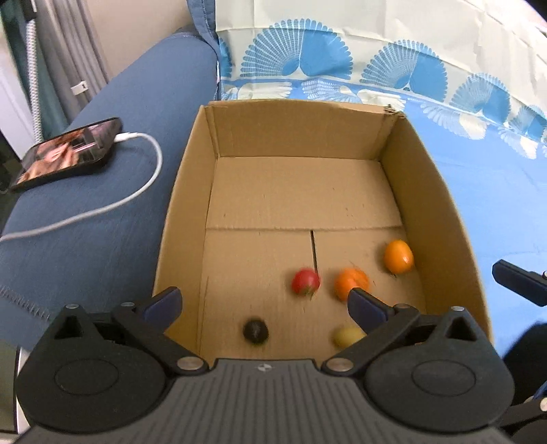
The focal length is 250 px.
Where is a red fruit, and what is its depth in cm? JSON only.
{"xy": [306, 281], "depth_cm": 26.5}
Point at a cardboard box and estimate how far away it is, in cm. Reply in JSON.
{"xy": [268, 173], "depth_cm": 37.0}
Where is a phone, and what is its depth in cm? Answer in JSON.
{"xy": [78, 151], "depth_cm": 20.4}
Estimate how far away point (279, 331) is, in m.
0.26
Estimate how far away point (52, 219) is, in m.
0.17
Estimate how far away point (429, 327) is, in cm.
7.6
